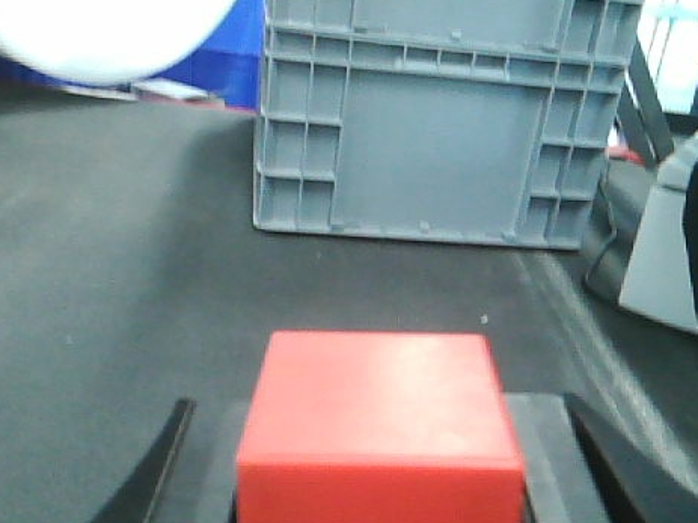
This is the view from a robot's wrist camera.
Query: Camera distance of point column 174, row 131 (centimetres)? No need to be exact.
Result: 119 centimetres
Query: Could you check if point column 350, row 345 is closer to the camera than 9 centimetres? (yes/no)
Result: no
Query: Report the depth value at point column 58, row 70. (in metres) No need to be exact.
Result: 1.21 metres
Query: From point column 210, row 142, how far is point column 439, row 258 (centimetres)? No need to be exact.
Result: 49 centimetres
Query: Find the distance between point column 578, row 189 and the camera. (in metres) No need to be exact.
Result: 0.86 metres
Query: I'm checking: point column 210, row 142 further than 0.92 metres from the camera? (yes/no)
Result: yes
